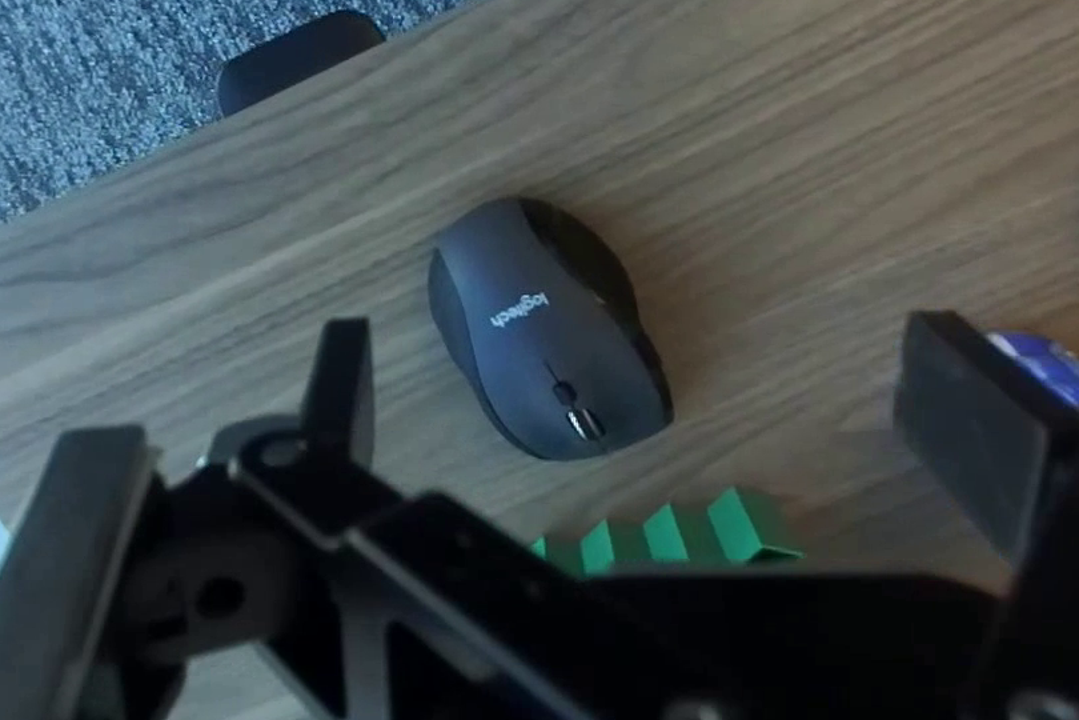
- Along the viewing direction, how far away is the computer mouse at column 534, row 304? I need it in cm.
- It's about 32.6 centimeters away.
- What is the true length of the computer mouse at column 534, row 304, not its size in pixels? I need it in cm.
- close to 9.8 centimeters
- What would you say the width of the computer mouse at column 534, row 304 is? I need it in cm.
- 6.7 centimeters
